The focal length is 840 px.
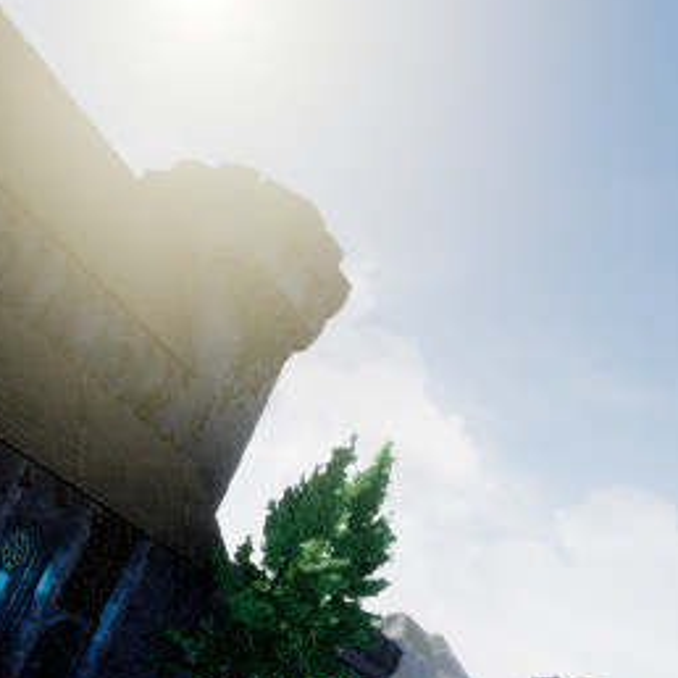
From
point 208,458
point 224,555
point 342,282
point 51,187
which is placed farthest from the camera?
point 342,282

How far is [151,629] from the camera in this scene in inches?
1019

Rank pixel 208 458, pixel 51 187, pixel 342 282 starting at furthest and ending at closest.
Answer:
pixel 342 282 → pixel 208 458 → pixel 51 187

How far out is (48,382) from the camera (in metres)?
21.5

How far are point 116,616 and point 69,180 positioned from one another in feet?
43.0

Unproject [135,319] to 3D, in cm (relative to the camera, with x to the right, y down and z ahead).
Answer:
(-663, -64, 2654)

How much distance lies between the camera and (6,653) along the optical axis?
20562 mm

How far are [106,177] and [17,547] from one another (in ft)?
42.8

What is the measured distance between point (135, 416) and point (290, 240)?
35.6 feet

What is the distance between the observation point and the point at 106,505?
22.3m

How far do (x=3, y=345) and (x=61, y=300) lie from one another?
14.5 ft

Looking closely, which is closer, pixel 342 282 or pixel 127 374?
pixel 127 374

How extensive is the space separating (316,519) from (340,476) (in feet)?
5.16

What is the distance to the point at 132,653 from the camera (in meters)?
25.3

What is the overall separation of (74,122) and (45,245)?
20.9ft

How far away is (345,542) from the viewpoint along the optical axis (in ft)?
101

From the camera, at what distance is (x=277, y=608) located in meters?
24.9

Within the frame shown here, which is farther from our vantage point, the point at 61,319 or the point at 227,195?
the point at 227,195

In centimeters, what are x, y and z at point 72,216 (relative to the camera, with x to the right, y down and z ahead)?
(-804, -367, 2443)

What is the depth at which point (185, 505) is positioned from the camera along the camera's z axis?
27.2m

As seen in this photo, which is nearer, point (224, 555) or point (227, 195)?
point (224, 555)

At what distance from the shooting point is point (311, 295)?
3584 centimetres

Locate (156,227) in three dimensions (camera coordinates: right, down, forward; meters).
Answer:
(-6.92, -4.19, 30.95)
